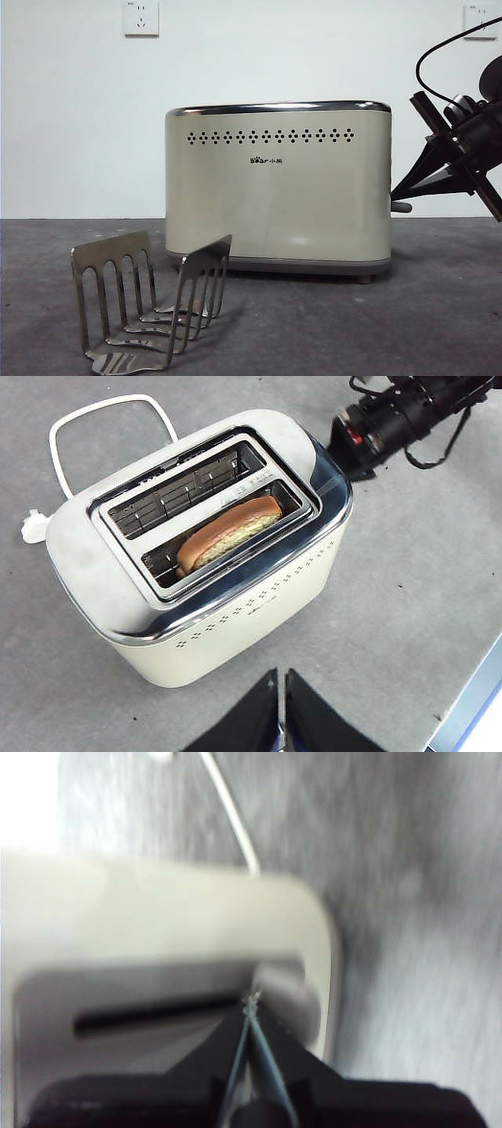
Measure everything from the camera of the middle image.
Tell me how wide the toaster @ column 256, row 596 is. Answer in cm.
25.1 centimeters
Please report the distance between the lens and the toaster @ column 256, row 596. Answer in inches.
14.4 inches
